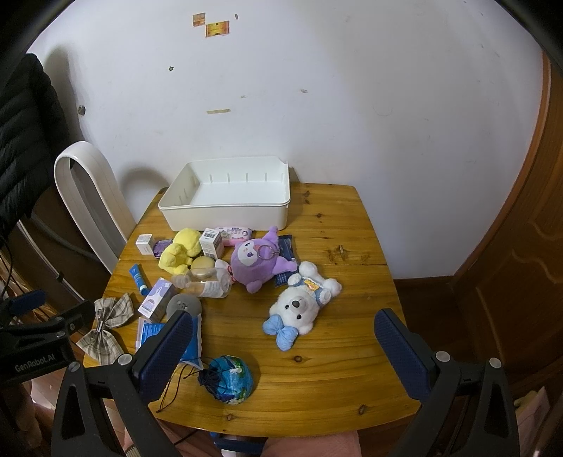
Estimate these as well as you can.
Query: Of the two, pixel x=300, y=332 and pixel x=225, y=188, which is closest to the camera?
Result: Pixel x=300, y=332 is nearer.
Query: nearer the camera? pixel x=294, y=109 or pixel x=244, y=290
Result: Pixel x=244, y=290 is the nearer one.
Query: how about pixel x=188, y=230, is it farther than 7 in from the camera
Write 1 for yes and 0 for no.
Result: 1
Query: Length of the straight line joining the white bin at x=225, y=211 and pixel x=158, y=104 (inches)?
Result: About 14.5 in.
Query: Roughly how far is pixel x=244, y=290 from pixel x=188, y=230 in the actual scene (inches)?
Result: About 6.4 in, straight-line.
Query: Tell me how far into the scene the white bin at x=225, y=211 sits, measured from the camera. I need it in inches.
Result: The white bin at x=225, y=211 sits about 16.8 in away.
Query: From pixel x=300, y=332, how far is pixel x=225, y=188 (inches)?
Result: That's roughly 17.4 in.
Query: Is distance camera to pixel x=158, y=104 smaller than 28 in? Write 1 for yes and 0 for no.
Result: 1
